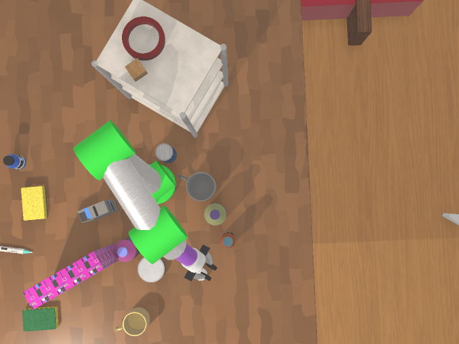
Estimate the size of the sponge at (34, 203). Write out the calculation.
Real size: about 10.1 cm
Edge pixels: (33, 186), (35, 218)
Size in the image = sqrt((35 - 33)^2 + (218 - 186)^2) = 32 px
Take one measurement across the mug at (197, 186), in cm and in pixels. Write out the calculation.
Real size: about 9.4 cm
Edge pixels: (186, 188), (215, 184)
Size in the image = sqrt((215 - 186)^2 + (188 - 184)^2) = 29 px
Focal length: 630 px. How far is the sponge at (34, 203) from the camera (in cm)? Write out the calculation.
Distance = focal length * real size / size in the image = 630 * 10.1 / 32 = 198.8 cm
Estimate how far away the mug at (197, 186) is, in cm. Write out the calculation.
Distance = focal length * real size / size in the image = 630 * 9.4 / 29 = 204.2 cm
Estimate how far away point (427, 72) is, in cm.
275.2
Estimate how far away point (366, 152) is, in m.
2.741
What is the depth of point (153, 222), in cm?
148.3
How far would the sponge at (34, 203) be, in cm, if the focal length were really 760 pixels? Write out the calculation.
Distance = focal length * real size / size in the image = 760 * 10.1 / 32 = 239.9 cm
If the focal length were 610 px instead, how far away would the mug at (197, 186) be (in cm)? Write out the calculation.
Distance = focal length * real size / size in the image = 610 * 9.4 / 29 = 197.7 cm
